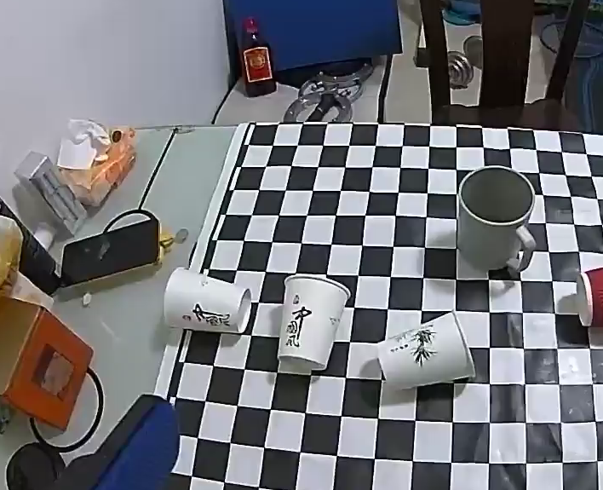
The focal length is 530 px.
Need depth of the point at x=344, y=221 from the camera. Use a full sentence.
The depth at the point at x=344, y=221 is 71.3 cm.
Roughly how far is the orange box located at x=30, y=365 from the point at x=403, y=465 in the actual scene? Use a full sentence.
distance from the orange box located at x=30, y=365 to the point at x=403, y=465 is roughly 44.2 cm
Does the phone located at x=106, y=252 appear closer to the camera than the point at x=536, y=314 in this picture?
no
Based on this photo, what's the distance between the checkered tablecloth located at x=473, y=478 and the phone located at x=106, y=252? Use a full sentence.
A string stretched from the checkered tablecloth located at x=473, y=478 to the phone located at x=106, y=252 would measure 57.6 cm.
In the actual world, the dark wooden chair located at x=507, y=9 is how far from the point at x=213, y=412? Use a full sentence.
The 3D distance between the dark wooden chair located at x=507, y=9 and the point at x=213, y=412 comes to 105.8 cm.
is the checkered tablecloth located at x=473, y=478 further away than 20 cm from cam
yes
